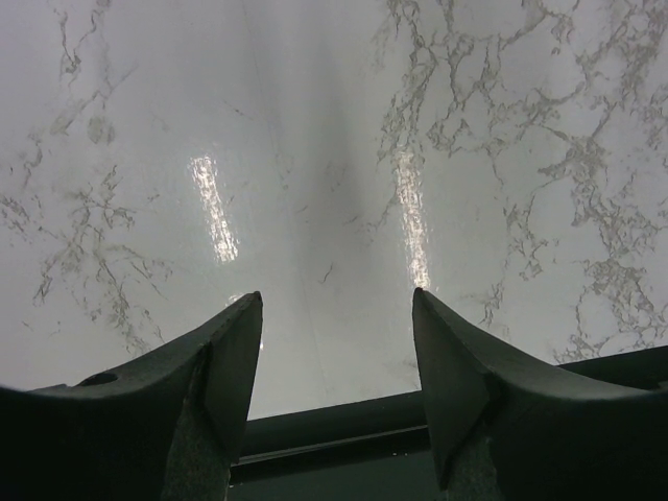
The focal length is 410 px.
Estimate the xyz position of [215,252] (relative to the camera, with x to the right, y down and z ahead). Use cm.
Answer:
(-6.3, 0.0, 20.8)

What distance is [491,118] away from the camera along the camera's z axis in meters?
0.197

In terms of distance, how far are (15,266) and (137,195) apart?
75mm

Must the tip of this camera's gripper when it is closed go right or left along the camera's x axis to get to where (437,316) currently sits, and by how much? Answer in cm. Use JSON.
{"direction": "right", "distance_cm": 3.0}

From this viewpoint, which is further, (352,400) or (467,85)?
(352,400)

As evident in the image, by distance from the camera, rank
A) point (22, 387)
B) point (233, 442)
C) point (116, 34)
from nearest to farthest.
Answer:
point (233, 442) < point (116, 34) < point (22, 387)

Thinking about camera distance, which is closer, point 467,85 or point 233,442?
point 233,442

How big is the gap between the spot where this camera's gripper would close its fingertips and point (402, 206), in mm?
78

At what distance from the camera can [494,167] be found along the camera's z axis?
203 mm

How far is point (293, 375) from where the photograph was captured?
0.748 ft

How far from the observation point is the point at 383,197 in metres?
0.205

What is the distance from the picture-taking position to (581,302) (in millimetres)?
224

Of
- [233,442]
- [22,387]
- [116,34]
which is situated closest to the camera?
[233,442]

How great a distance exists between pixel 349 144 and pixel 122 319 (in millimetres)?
149

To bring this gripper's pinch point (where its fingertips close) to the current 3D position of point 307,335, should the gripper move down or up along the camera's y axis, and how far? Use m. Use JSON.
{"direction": "down", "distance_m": 0.027}

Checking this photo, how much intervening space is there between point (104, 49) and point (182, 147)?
53 millimetres

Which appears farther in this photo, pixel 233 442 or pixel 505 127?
pixel 505 127

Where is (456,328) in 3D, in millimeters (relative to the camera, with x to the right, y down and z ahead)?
(31, 20, 109)

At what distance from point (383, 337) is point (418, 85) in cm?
13.0

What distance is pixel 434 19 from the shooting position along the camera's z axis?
18.5cm

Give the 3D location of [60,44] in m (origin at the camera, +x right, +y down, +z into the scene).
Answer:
(-0.125, -0.093, 0.181)

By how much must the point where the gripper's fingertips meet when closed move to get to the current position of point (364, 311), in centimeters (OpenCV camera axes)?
(1.5, 1.3, 7.1)

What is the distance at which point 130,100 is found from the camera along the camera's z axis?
0.188 metres

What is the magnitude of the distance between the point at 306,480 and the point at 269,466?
0.024 m

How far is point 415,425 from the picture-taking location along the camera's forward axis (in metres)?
0.245

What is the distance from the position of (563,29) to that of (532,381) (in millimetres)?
184

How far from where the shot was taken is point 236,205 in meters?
0.203
